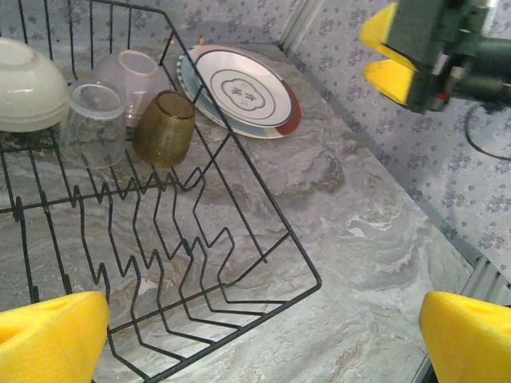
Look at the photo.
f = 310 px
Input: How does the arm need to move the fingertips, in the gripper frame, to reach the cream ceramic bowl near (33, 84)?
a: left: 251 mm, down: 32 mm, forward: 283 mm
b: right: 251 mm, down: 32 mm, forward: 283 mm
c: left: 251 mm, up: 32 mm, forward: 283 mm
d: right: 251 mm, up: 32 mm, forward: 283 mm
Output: c
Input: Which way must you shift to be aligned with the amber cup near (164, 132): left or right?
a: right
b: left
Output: b
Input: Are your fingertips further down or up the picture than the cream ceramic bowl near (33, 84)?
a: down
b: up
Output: a
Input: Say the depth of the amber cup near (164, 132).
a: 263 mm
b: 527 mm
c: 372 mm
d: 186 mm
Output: c
